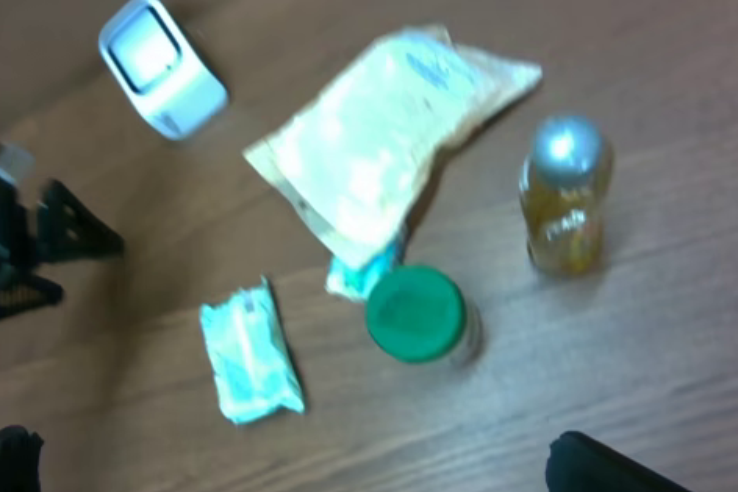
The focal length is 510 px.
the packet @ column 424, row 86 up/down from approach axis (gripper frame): 1.4 inches up
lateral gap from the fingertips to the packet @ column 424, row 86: 3.8 inches to the right
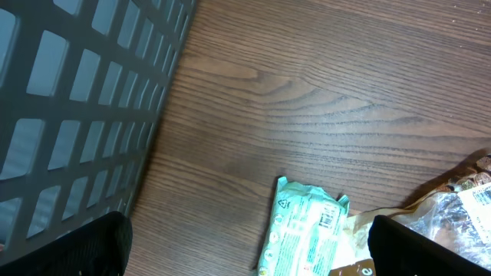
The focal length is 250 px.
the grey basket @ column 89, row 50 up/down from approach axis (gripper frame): 2.3 inches up
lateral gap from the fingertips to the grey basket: 3.0 inches to the left
